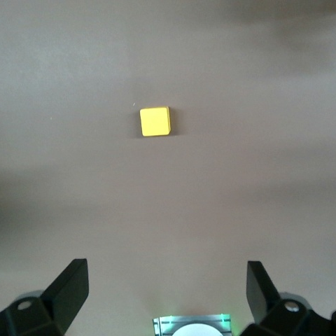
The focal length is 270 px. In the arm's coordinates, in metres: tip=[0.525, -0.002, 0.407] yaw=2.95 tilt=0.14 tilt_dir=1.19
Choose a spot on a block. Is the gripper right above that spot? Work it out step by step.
Block: pixel (155, 121)
Where the gripper would land: (185, 148)
Gap right in the picture ≈ -0.052 m
Gap up in the picture ≈ 0.060 m
Picture right, in the arm's axes = (cos(yaw), sin(yaw)) = (cos(2.95), sin(2.95)) = (-0.982, 0.190)
Picture up, in the arm's axes = (-sin(yaw), cos(yaw)) = (-0.190, -0.982)
Move = gap right × picture right + gap up × picture up = -0.052 × (-0.982, 0.190) + 0.060 × (-0.190, -0.982) = (0.040, -0.069) m
New position = tip + move = (0.525, -0.002) + (0.040, -0.069) = (0.565, -0.071) m
Distance to move = √(0.040² + (-0.069)²) = 0.080 m
Lined up (within 0.02 m)? 0.080 ≥ 0.02, so no
